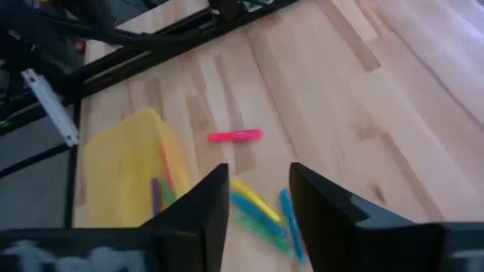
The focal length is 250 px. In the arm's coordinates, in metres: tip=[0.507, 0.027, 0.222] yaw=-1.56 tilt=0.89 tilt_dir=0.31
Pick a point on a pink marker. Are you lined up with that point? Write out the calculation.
Pink marker: pixel (252, 134)
Where the gripper would land, going straight down: (312, 230)
Error right in the picture ~ -0.069 m
Error up in the picture ~ 0.133 m
Picture right, in the arm's axes = (cos(yaw), sin(yaw)) = (cos(-1.56), sin(-1.56)) = (0.011, -1.000)
Picture up, in the arm's axes = (-sin(yaw), cos(yaw)) = (1.000, 0.011)
Move = error right * picture right + error up * picture up = -0.069 * (0.011, -1.000) + 0.133 * (1.000, 0.011) = (0.132, 0.070) m
Goal = tip + move = (0.507, 0.027) + (0.132, 0.070) = (0.639, 0.097) m
Length of the move = sqrt(0.132**2 + 0.070**2) = 0.149 m
Lined up (within 0.02 m)? 0.149 >= 0.02, so no
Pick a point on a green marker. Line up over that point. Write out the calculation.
Green marker: pixel (244, 220)
Where the gripper would land, going straight down: (312, 230)
Error right in the picture ~ -0.084 m
Error up in the picture ~ 0.014 m
Picture right, in the arm's axes = (cos(yaw), sin(yaw)) = (cos(-1.56), sin(-1.56)) = (0.011, -1.000)
Picture up, in the arm's axes = (-sin(yaw), cos(yaw)) = (1.000, 0.011)
Move = error right * picture right + error up * picture up = -0.084 * (0.011, -1.000) + 0.014 * (1.000, 0.011) = (0.013, 0.084) m
Goal = tip + move = (0.507, 0.027) + (0.013, 0.084) = (0.520, 0.111) m
Length of the move = sqrt(0.013**2 + 0.084**2) = 0.085 m
Lined up before the move (within 0.02 m)? 0.085 >= 0.02, so no
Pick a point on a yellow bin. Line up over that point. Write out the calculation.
Yellow bin: pixel (123, 159)
Where the gripper would land, going straight down: (312, 230)
Error right in the picture ~ -0.298 m
Error up in the picture ~ 0.121 m
Picture right, in the arm's axes = (cos(yaw), sin(yaw)) = (cos(-1.56), sin(-1.56)) = (0.011, -1.000)
Picture up, in the arm's axes = (-sin(yaw), cos(yaw)) = (1.000, 0.011)
Move = error right * picture right + error up * picture up = -0.298 * (0.011, -1.000) + 0.121 * (1.000, 0.011) = (0.118, 0.299) m
Goal = tip + move = (0.507, 0.027) + (0.118, 0.299) = (0.625, 0.326) m
Length of the move = sqrt(0.118**2 + 0.299**2) = 0.321 m
Lined up before the move (within 0.02 m)? 0.321 >= 0.02, so no
